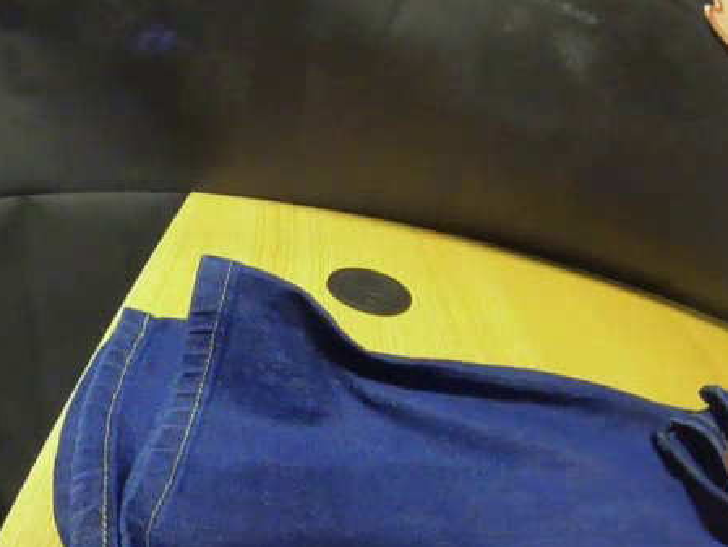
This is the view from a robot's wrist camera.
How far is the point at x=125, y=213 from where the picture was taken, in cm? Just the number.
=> 26.7
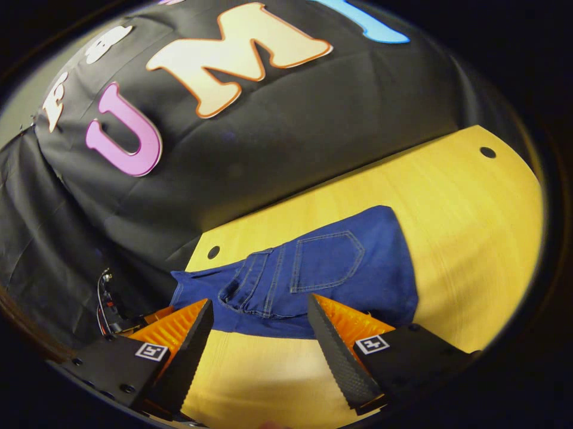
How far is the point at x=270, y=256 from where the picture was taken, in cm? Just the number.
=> 36.6
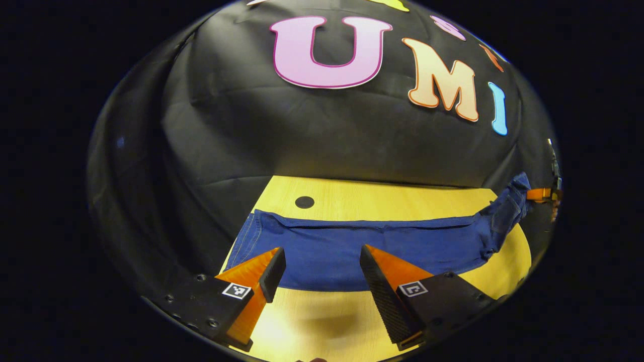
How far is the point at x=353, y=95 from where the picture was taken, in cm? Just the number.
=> 20.6
